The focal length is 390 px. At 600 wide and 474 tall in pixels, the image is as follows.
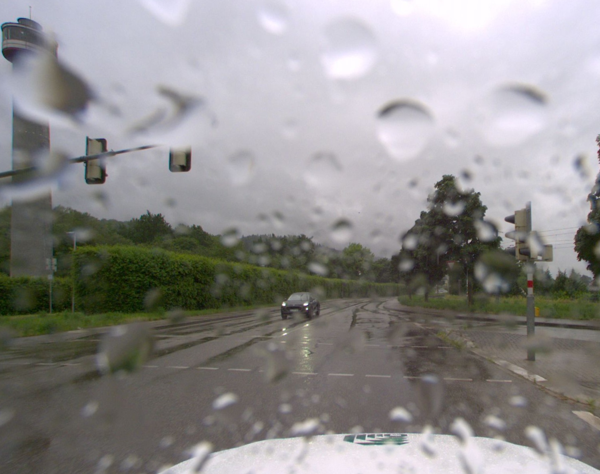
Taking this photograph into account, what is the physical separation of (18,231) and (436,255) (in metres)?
65.1

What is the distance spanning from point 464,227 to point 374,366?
19.7 metres

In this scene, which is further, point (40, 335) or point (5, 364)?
point (40, 335)

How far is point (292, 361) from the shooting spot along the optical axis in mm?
8296

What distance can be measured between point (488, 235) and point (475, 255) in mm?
1669

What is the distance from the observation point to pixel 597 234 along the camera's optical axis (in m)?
16.7

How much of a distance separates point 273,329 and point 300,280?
4100cm

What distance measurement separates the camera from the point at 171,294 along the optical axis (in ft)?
88.5

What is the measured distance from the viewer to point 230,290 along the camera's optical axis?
1313 inches

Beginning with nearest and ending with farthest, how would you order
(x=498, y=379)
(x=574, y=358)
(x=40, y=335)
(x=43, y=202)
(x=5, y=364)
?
1. (x=498, y=379)
2. (x=574, y=358)
3. (x=5, y=364)
4. (x=40, y=335)
5. (x=43, y=202)

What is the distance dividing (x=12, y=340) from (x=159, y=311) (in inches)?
305

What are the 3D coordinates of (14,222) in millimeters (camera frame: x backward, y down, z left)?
(-67595, -1475, 41245)

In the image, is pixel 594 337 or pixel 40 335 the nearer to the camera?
pixel 594 337

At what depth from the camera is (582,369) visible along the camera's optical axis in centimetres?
619

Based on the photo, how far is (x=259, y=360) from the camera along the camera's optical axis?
8723 mm

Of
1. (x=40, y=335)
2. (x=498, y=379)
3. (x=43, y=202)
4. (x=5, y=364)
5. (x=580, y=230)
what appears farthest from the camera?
(x=43, y=202)

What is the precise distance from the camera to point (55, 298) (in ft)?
103

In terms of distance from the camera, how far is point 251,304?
37.7 m

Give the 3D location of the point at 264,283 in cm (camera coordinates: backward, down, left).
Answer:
(-4146, 485, 331)

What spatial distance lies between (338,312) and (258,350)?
671 inches

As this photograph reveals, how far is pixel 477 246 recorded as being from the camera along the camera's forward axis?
23.6 m

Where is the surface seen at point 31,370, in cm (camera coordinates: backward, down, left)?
(-866, 270, 524)

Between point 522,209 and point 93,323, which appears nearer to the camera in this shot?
point 522,209
